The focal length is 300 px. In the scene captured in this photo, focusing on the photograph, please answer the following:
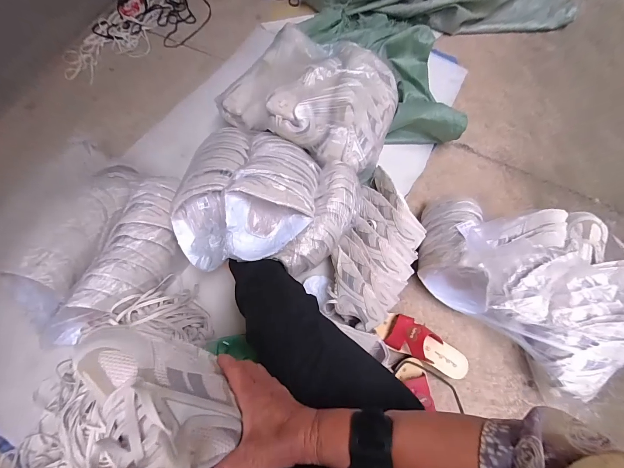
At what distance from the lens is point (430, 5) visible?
3.391 feet

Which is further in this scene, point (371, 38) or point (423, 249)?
point (371, 38)

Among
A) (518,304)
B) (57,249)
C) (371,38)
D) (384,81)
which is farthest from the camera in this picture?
(371,38)

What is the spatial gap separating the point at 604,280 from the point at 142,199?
1.07 metres

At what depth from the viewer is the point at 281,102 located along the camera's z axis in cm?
71.6

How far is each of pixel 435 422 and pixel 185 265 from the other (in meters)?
0.68

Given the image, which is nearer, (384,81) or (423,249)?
(423,249)

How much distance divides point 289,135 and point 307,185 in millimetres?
155

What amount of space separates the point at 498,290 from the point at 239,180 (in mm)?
613

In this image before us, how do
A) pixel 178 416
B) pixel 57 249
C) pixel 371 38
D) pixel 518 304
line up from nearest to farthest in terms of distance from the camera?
pixel 178 416
pixel 57 249
pixel 518 304
pixel 371 38

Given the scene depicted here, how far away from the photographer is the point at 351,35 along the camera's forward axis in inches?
39.72

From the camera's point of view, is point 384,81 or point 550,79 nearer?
point 384,81

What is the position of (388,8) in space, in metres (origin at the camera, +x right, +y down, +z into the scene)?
(0.275, -0.812, 1.081)

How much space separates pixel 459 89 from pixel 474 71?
0.448 ft

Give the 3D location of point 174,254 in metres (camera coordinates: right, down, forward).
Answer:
(-0.344, 0.051, 0.748)

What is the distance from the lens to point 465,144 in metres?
0.97

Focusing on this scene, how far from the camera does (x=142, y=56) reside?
1.07 meters

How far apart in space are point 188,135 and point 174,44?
0.46 meters

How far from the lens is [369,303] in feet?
2.18

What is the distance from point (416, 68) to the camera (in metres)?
1.04

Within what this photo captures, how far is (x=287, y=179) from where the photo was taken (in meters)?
0.66

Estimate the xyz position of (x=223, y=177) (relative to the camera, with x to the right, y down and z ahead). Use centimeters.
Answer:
(-20.4, -13.0, 69.6)

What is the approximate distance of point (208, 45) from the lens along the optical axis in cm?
110.7
